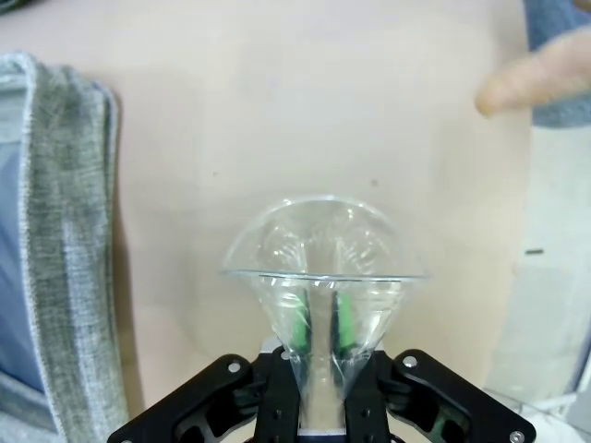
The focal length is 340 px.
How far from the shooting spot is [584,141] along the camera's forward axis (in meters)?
0.906

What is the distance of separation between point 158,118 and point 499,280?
0.217m

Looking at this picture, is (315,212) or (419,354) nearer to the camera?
(419,354)

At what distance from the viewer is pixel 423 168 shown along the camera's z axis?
0.167 m

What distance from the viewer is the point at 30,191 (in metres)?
0.118

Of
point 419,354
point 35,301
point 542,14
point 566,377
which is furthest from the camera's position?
point 566,377

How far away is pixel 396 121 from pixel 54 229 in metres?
0.182

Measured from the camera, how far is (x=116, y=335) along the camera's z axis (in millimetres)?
195

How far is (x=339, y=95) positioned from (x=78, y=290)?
0.172 m

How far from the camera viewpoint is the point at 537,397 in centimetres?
108.3

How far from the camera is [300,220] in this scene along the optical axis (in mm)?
164

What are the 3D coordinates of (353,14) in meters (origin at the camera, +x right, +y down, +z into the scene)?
(0.031, -0.117, 0.158)

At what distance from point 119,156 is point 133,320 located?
103mm

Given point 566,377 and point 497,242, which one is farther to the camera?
point 566,377

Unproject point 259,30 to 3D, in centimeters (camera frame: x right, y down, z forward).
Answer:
(-2.1, -10.8, 16.3)

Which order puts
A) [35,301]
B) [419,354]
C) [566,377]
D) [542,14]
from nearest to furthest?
1. [419,354]
2. [35,301]
3. [542,14]
4. [566,377]

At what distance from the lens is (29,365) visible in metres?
0.199

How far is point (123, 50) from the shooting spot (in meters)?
0.170

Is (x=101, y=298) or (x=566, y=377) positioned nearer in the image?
(x=101, y=298)

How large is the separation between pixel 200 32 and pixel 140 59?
40 millimetres

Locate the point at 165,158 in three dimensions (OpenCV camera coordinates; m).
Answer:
(-0.074, -0.039, 0.177)

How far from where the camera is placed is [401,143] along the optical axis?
0.166 metres

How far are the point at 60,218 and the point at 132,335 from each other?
0.094 m
